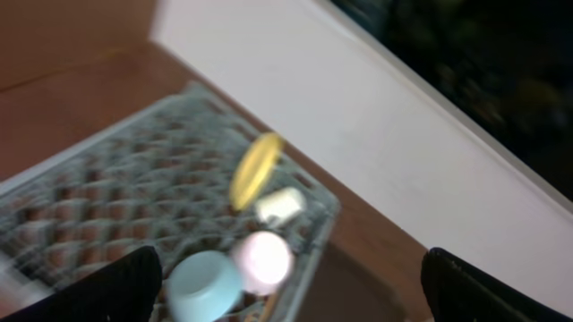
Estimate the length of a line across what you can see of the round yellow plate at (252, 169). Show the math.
Physical size ≈ 17.2 cm
Opposite edges: (232, 206), (277, 134)
Apparent size = √((277 − 232)² + (206 − 134)²) = 85 px
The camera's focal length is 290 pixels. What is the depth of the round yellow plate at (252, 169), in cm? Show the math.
Distance from the camera = focal length × physical size ÷ apparent size = 290 × 17.2 ÷ 85 = 58.7 cm
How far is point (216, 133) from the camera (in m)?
0.753
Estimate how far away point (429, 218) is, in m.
0.891
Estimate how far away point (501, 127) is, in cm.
79.7
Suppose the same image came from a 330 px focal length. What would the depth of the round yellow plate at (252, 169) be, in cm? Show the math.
Distance from the camera = focal length × physical size ÷ apparent size = 330 × 17.2 ÷ 85 = 66.8 cm
